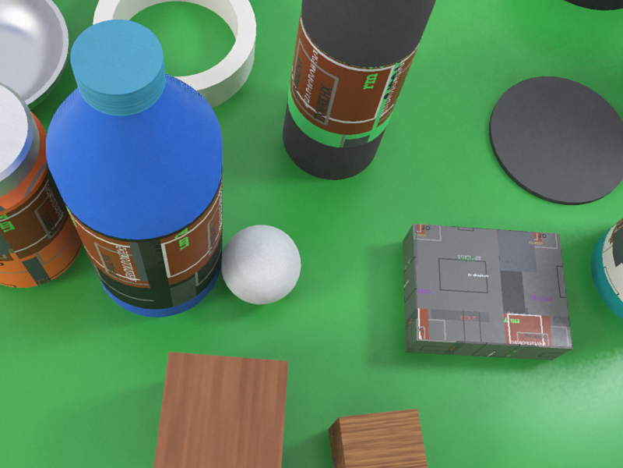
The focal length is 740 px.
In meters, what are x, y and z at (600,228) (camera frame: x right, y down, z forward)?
(0.179, -0.004, 0.455)

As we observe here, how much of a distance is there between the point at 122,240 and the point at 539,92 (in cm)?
30.7

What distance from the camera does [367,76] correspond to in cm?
34.8

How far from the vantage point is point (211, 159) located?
11.50 inches

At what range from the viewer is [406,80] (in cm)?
48.2

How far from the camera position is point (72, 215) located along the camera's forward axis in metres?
0.306

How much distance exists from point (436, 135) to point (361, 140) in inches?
3.18

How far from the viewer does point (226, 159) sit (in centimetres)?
44.4

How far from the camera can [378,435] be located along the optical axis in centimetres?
35.2

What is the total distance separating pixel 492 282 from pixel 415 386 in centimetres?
7.1

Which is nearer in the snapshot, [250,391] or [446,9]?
[250,391]

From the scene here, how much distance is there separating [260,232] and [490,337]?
0.133m

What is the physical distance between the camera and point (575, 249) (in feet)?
1.468

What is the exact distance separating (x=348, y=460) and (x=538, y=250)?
16.1 cm

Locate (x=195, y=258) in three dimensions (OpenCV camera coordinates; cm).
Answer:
(-5.4, 1.2, 34.5)

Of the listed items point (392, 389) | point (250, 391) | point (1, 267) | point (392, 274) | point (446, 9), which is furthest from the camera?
point (446, 9)

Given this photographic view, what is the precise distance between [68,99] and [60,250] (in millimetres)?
120

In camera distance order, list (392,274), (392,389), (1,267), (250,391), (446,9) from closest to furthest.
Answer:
1. (250,391)
2. (1,267)
3. (392,389)
4. (392,274)
5. (446,9)

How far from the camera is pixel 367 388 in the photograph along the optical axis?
40.0 centimetres

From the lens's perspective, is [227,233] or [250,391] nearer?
[250,391]

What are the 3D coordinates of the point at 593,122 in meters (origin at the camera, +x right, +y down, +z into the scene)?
(0.184, -0.073, 0.481)

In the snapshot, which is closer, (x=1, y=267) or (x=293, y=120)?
(x=1, y=267)

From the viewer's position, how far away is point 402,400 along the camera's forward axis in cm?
40.0
